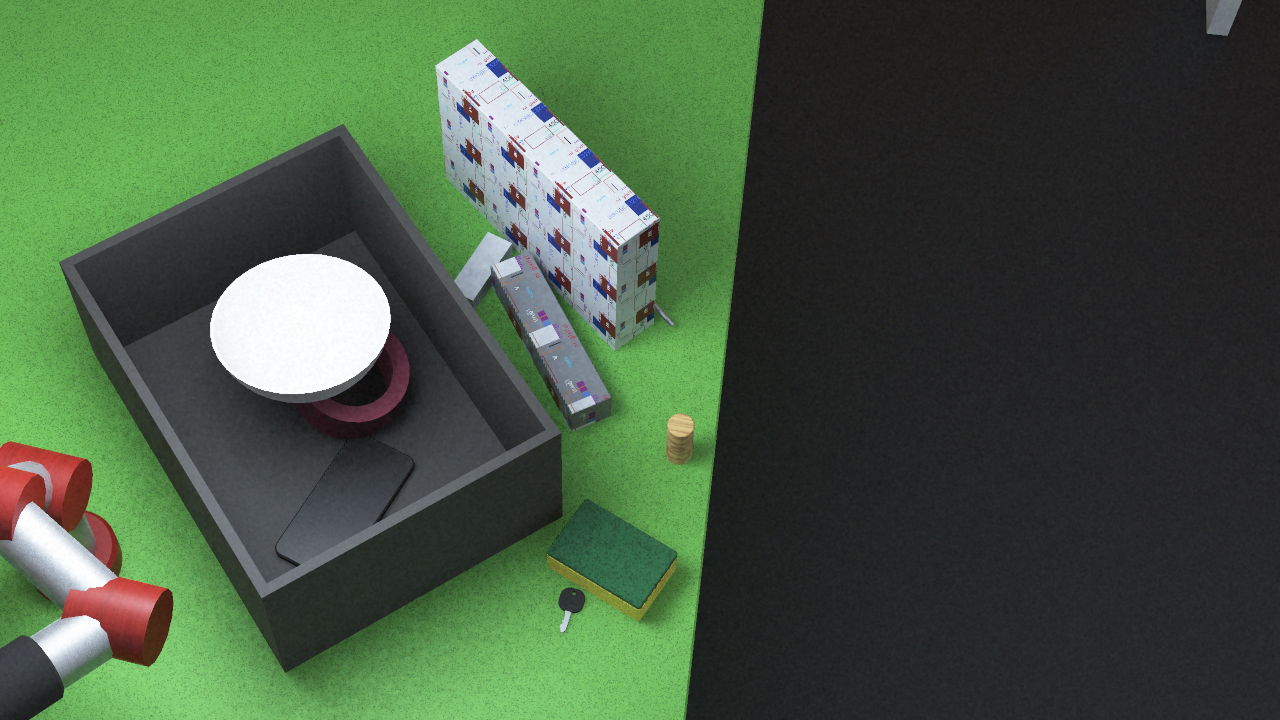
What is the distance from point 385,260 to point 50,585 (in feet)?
1.788

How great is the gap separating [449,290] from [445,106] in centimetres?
23.8

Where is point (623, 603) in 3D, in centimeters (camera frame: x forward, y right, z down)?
(200.4, -1.5, 22.6)

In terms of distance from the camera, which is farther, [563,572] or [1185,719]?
[1185,719]

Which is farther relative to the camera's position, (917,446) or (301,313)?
(917,446)

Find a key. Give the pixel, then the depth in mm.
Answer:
(570,604), 2024 mm

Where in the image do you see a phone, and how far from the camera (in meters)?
[346, 499], 2.065 meters

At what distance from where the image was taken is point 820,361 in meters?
2.890

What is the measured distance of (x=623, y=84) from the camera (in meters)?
2.334

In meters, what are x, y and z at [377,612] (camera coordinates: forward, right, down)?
(2.000, -0.243, 0.234)

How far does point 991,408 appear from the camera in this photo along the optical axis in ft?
9.385

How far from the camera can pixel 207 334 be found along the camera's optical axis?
2161mm

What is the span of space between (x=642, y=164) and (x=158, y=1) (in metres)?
0.572

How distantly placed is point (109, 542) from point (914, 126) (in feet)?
4.868

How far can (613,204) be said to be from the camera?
2023mm

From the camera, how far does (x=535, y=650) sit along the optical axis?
2004 millimetres

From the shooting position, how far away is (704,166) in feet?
7.488

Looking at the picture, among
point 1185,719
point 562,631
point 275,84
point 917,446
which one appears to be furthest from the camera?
point 917,446

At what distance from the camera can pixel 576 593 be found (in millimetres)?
2030
